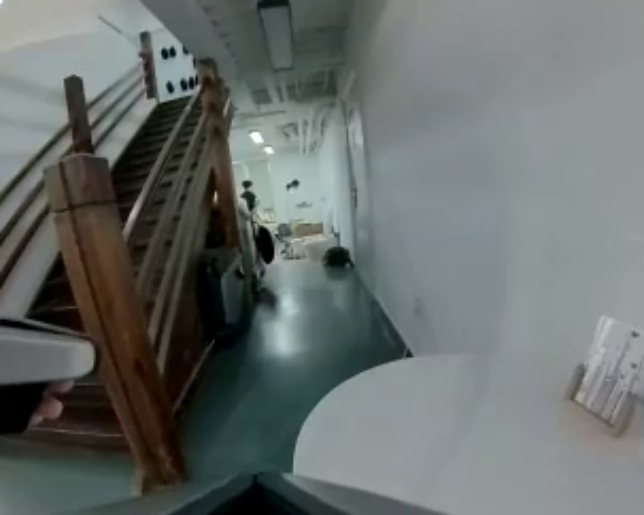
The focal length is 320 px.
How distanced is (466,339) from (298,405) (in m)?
0.971

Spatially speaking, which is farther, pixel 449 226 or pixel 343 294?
pixel 343 294

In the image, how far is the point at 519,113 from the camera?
821mm

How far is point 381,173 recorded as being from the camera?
2458 mm

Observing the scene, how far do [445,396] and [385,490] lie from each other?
212 millimetres

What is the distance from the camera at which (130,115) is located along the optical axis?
3.713 metres

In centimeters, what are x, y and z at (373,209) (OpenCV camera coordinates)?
(44.5, -41.8, 286.4)

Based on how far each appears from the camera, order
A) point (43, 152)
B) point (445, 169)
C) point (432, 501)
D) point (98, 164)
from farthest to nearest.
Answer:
1. point (43, 152)
2. point (445, 169)
3. point (98, 164)
4. point (432, 501)

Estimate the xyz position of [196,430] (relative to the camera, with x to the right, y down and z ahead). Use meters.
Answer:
(-0.658, 0.928, 1.469)

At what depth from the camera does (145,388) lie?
3.210ft

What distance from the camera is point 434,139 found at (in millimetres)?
1437

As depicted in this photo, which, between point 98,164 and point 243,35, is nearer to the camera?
point 98,164

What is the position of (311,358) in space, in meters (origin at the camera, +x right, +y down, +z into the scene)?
(-0.062, 0.702, 2.173)

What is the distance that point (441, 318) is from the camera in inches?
59.02

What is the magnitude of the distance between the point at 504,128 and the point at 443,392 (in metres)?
0.794

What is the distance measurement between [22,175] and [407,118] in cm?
278.1

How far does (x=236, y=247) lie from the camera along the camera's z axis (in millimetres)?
2729

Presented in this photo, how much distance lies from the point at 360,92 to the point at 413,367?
2.769 m

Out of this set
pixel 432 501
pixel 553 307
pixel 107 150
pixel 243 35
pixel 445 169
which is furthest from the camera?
pixel 107 150

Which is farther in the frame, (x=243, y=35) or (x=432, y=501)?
(x=243, y=35)

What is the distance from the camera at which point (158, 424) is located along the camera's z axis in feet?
3.348

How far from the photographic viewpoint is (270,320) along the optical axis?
2.866 metres

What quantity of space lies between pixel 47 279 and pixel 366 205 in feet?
9.390
